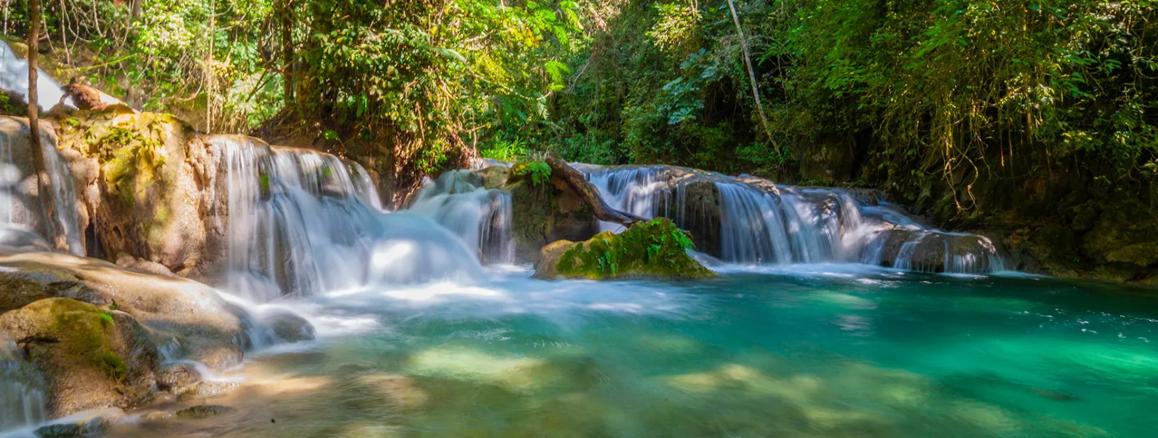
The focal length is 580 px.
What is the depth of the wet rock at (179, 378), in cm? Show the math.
Endpoints: (157, 385), (199, 372)
True span ≈ 22.4 cm
Span in pixels = √((199 − 157)² + (385 − 372)²) = 44 px
Depth = focal length × true span ÷ span in pixels = 580 × 22.4 ÷ 44 = 295.3 cm
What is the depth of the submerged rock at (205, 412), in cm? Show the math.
Endpoints: (174, 413), (230, 408)
True span ≈ 25.9 cm
Span in pixels = √((230 − 174)² + (413 − 408)²) = 56 px
Depth = focal length × true span ÷ span in pixels = 580 × 25.9 ÷ 56 = 268.2 cm
